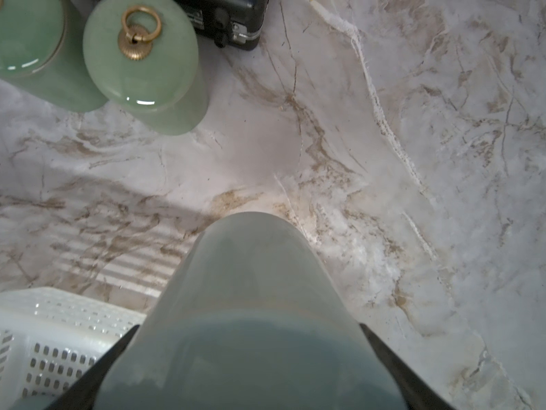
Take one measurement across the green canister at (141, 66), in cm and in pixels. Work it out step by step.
Real size ≈ 7.5 cm
Opposite edges: (90, 76), (198, 56)
Size in pixels = √((198 − 90)² + (76 − 56)²) = 110 px
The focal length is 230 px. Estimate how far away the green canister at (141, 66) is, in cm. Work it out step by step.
Distance from the camera = focal length × real size / size in pixels = 230 × 7.5 / 110 = 15.7 cm
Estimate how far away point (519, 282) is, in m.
0.288
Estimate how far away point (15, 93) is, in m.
0.235
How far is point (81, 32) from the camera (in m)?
0.179
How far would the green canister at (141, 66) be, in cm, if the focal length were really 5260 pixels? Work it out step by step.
Distance from the camera = focal length × real size / size in pixels = 5260 × 7.5 / 110 = 358.6 cm
